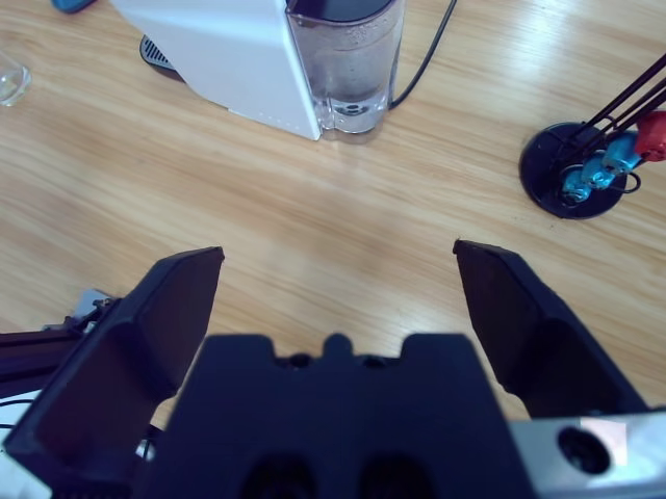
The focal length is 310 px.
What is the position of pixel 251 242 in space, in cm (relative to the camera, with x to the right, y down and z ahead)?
(-10.6, -2.5, 36.6)

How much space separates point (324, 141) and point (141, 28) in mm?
208

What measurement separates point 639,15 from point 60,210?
0.776 meters

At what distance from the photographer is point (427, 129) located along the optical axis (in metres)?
0.364

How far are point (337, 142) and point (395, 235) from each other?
133 mm

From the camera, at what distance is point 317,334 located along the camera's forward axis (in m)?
0.345

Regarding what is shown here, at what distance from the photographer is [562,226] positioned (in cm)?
33.5

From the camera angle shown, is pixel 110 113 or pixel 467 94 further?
pixel 110 113

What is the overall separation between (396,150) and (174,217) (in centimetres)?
28.2

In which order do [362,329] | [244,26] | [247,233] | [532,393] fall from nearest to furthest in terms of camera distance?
[532,393]
[244,26]
[362,329]
[247,233]

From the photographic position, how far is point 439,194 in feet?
1.157

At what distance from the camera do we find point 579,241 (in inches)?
13.05

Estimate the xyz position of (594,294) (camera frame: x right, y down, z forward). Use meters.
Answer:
(0.268, 0.033, 0.323)

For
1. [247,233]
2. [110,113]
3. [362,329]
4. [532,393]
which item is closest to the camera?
[532,393]

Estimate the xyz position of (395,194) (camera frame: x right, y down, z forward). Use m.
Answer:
(0.063, -0.080, 0.357)

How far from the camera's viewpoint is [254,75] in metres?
0.290

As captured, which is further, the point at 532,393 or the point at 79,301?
the point at 79,301

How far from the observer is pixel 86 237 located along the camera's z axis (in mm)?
388

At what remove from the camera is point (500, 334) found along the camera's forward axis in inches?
3.53

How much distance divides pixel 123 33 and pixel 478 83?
48.6 cm

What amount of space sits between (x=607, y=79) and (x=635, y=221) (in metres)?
0.172

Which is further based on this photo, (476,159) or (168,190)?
(168,190)

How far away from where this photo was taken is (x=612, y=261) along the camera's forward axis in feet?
1.068
